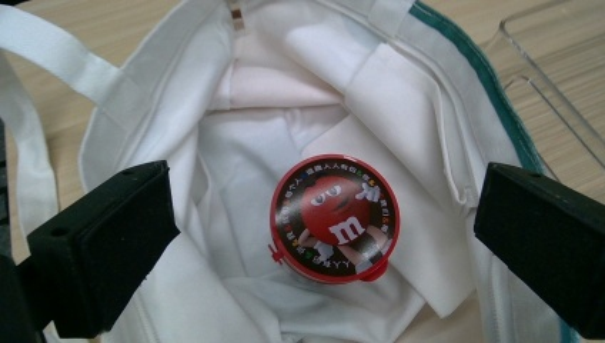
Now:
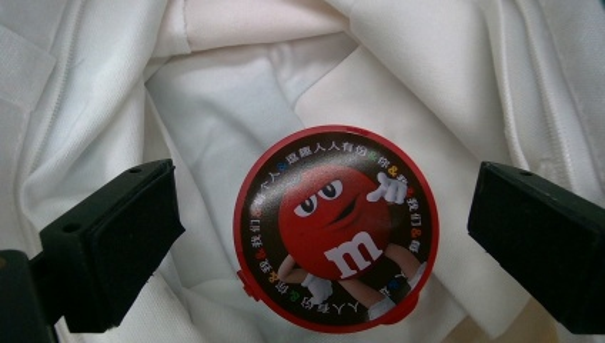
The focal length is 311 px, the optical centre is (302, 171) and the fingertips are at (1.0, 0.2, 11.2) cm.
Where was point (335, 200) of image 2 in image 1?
[336, 197]
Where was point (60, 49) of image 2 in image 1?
[154, 98]
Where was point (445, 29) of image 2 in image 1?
[407, 107]
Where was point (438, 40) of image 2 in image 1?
[402, 113]
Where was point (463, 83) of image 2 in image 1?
[418, 141]
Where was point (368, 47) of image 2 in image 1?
[356, 115]
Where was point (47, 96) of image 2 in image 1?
[140, 126]
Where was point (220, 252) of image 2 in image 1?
[237, 258]
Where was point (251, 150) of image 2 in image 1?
[266, 182]
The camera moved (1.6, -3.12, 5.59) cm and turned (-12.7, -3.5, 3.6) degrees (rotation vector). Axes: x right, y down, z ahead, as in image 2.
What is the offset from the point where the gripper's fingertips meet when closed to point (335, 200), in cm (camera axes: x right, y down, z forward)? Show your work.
In image 1: (336, 197)
Lens distortion: small
With the camera's turn undone = (336, 197) rotated by (12.7, 3.5, -3.6) degrees = (355, 125)
Disparity in y = 125 - 200 = -75 px
Pixels from centre = 125 - 171 = -46 px
Depth = (focal length * move down - pixels from centre * move ahead) / disparity = (311 * (-3.12) - (-46) * 5.59) / (-75) = (-970.32 - (-257.14)) / (-75) = -713.18 / (-75) = 9.5 cm
Right of the camera = (x - centre x) * depth / focal length = (335 - 302) * 9.5 / 311 = 1.0 cm
Down from the camera = (y - centre y) * depth / focal length = (200 - 171) * 9.5 / 311 = 0.9 cm
From the fingertips = (right, down, depth) - fingertips = (1.0, 0.9, 9.5) - (1.0, 0.2, 11.2) = (0.0, 0.7, -1.7) cm
Would the fingertips close on that exact spot? yes
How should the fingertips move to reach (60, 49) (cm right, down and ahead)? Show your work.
In image 1: (154, 98)
Lens distortion: small
With the camera's turn undone = (154, 98) rotated by (12.7, 3.5, -3.6) degrees = (160, 33)
Disparity in x = 160 - 60 = 100 px
Pixels from centre = 160 - 302 = -142 px
Depth = (focal length * move right - pixels from centre * move ahead) / disparity = (311 * 1.6 - (-142) * 5.59) / 100 = (497.6 - (-793.78)) / 100 = 1291.38 / 100 = 12.9 cm
Right of the camera: about -10.2 cm
Down from the camera: about -5.1 cm
From the fingertips = (right, down, depth) - fingertips = (-10.2, -5.1, 12.9) - (1.0, 0.2, 11.2) = (-11.2, -5.3, 1.7) cm
Would the fingertips close on that exact spot? no
